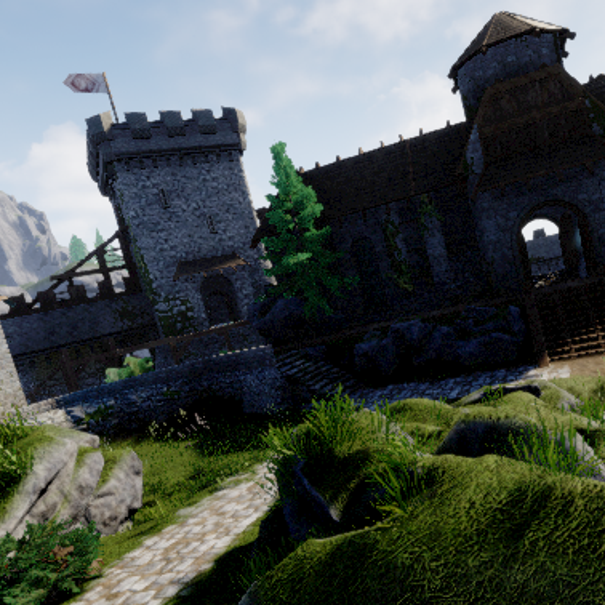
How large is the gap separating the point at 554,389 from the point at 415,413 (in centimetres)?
429

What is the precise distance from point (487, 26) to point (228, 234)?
1009 inches

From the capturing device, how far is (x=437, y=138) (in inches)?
1067

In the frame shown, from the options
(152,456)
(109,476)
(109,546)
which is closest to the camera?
(109,546)

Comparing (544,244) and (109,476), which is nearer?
(109,476)

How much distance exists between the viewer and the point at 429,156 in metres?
26.8

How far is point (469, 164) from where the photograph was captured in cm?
2256

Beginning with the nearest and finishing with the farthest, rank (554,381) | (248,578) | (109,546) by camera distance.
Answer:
(248,578) → (109,546) → (554,381)

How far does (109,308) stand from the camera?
43106mm

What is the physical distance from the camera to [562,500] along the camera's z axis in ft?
12.9

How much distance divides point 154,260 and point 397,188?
22974 mm

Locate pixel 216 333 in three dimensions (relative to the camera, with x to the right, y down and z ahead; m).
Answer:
(-6.71, 2.69, 43.44)

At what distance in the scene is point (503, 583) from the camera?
359 cm

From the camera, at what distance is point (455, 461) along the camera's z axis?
5.90m

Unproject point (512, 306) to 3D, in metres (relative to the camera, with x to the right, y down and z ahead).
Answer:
(8.32, 0.15, 19.20)

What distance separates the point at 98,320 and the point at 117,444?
79.5 ft

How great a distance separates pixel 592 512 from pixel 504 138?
21362mm

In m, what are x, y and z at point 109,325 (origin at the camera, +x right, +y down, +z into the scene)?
(-14.73, 2.00, 42.96)

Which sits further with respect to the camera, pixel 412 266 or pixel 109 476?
pixel 412 266

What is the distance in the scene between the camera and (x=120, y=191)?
140 feet

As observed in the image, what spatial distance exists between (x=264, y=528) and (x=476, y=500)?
4.47 metres

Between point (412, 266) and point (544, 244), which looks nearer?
point (412, 266)

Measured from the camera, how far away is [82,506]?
1043 cm
